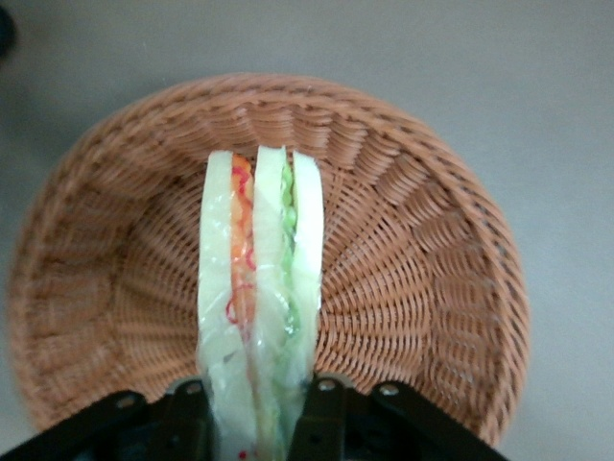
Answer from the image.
The z-distance from the camera to the sandwich at (256, 287) is 126 millimetres.
The basket at (423, 260) lies at roughly 236 millimetres from the camera.
Relative to the camera, the spot at (521, 339) sits at a depth of 207 millimetres.
Looking at the spot at (211, 336) and the spot at (408, 230), what sits nearer the lens is the spot at (211, 336).
The distance between the lens and the spot at (237, 446) is 110 millimetres.
The distance from the camera to the spot at (242, 23) is 235 millimetres.
The estimated depth of the spot at (531, 168) from the camera is 247 millimetres.
